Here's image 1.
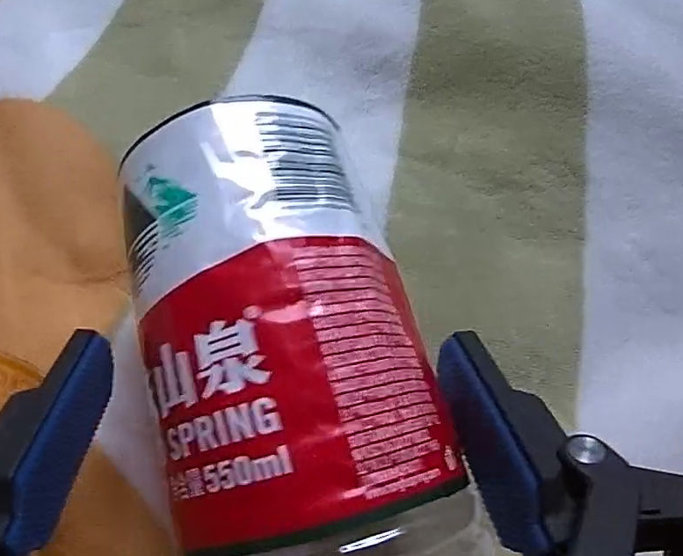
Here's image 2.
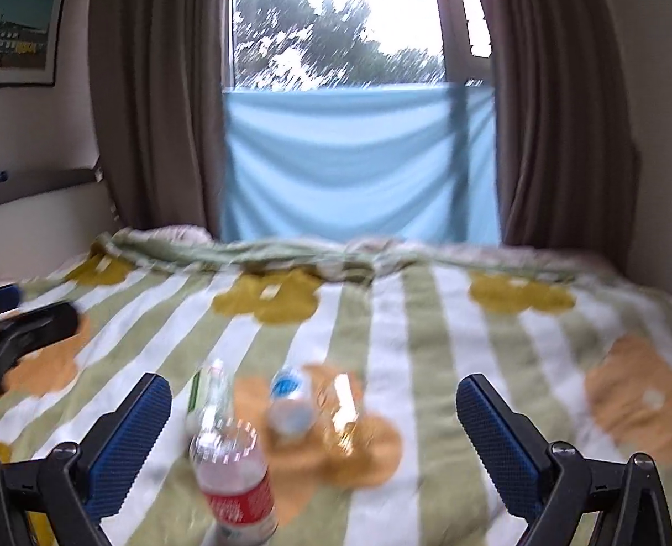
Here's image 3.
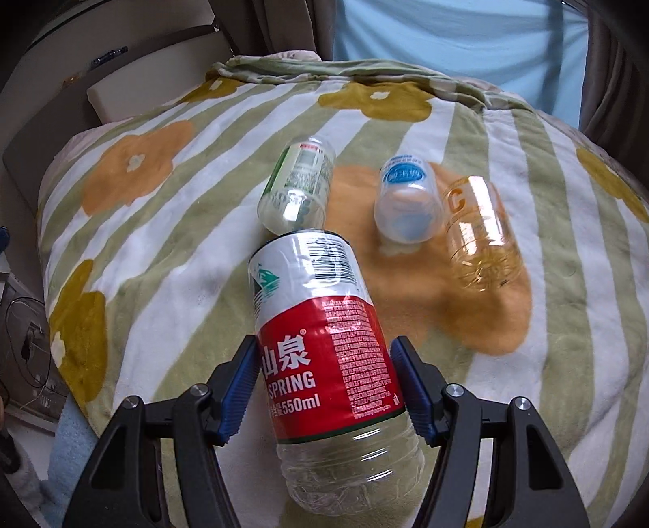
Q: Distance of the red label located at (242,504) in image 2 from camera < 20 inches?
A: yep
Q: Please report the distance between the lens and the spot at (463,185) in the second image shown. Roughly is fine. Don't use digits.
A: forty-eight inches
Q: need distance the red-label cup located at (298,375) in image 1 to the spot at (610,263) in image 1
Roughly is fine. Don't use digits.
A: five inches
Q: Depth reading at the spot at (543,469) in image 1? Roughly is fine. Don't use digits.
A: three inches
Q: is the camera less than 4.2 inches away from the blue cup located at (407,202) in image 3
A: nope
